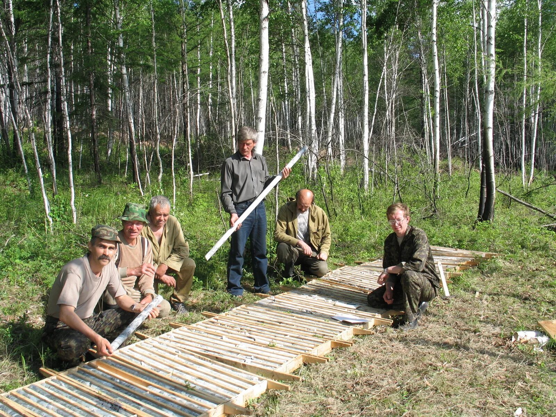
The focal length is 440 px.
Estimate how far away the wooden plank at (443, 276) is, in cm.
483.2
